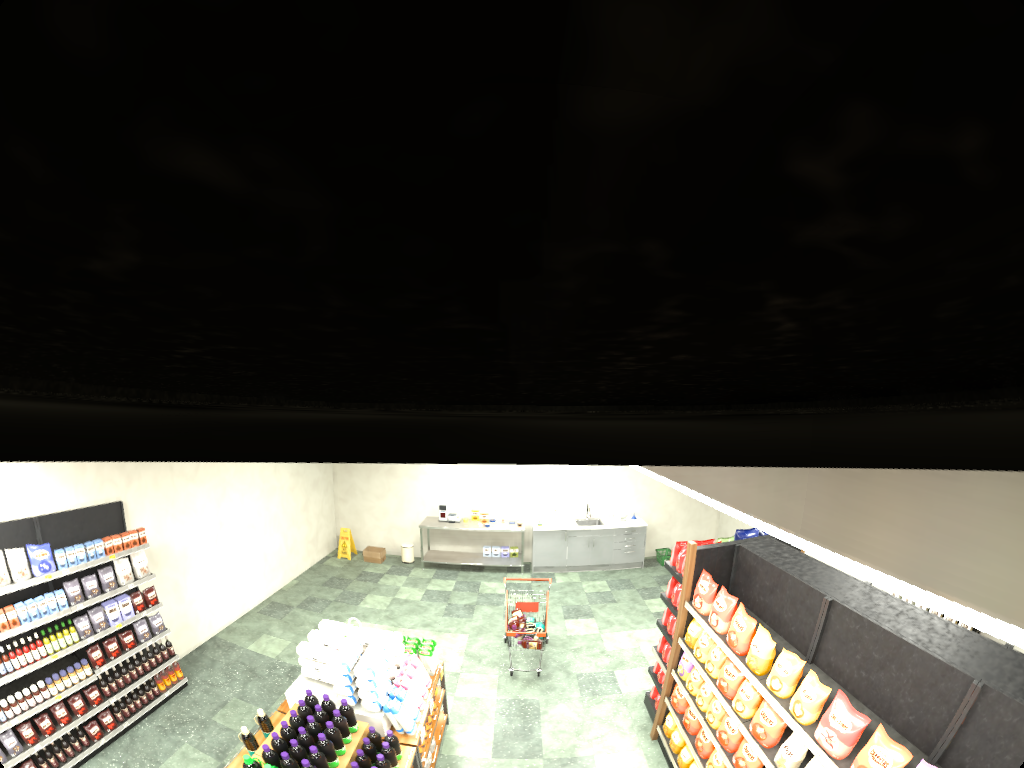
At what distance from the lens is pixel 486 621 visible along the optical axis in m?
4.666

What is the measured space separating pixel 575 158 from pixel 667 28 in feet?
0.228

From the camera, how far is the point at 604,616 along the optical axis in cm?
472.1

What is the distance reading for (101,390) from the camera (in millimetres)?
2116

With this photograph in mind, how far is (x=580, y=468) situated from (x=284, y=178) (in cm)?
729.8

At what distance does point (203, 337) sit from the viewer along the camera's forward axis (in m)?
0.449

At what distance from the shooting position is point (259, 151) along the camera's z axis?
0.108 m

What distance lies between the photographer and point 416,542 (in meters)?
7.040

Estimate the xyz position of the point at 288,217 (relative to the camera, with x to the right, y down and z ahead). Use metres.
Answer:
(-0.117, -0.087, 0.164)

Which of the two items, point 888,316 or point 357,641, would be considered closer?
point 888,316

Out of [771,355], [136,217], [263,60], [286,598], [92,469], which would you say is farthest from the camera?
[286,598]

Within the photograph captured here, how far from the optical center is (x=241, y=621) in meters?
3.584

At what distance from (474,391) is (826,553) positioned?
190.2cm

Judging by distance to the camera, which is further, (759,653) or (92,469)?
(92,469)

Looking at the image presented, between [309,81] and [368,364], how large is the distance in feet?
2.575

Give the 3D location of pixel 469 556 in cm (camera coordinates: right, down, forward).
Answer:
(-80.5, 326.9, 674.6)

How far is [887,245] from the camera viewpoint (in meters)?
0.144

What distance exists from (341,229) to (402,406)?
7.456 metres

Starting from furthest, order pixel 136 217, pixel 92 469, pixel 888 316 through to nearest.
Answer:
pixel 92 469 → pixel 888 316 → pixel 136 217

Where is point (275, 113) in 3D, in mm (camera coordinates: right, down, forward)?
(-80, -92, 90)

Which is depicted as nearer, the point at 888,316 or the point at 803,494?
the point at 803,494

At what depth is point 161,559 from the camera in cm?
258.1

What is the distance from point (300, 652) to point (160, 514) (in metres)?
2.503
